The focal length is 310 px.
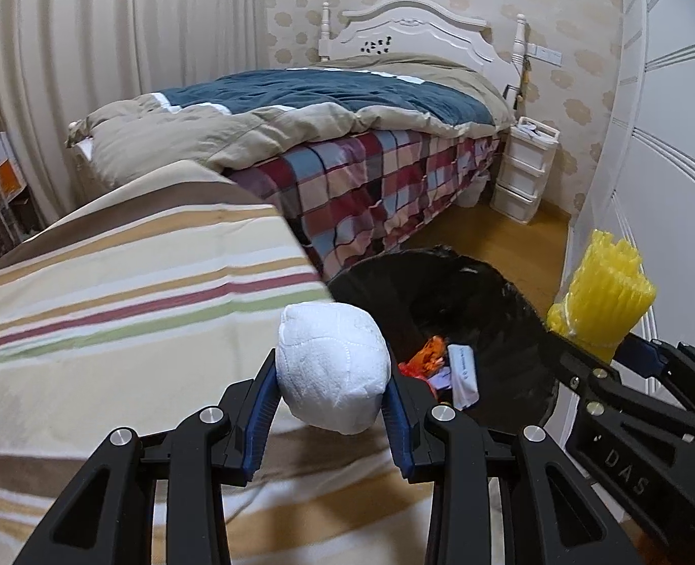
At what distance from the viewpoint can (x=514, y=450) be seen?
65mm

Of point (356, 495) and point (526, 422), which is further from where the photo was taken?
point (526, 422)

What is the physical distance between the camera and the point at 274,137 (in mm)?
449

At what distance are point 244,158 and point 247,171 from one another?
0.081 feet

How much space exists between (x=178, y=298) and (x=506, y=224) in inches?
69.07

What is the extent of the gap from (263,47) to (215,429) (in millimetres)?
2672

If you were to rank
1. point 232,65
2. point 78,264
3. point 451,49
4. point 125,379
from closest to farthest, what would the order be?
point 125,379, point 78,264, point 451,49, point 232,65

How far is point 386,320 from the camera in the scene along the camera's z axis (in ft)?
1.300

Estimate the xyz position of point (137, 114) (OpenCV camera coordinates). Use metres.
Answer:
(-0.642, -0.525, 0.701)

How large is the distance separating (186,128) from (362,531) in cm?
53.0

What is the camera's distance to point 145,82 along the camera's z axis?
1.269 m

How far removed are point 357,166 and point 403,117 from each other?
0.190m

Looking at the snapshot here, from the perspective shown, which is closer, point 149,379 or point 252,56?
point 149,379

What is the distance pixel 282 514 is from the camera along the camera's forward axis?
4.52 inches

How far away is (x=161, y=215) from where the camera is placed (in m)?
0.281

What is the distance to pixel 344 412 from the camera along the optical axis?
8.9 cm

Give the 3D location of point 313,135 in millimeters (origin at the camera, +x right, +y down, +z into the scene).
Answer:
(-56, -254, 497)

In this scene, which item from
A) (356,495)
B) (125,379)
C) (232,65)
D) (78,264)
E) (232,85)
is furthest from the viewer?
(232,65)

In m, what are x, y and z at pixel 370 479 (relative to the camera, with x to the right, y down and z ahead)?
(0.013, 0.096, 0.131)

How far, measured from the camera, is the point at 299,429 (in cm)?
14.8

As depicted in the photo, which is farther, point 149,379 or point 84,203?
point 84,203

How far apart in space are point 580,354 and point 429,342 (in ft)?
0.979

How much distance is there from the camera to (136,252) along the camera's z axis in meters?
0.250
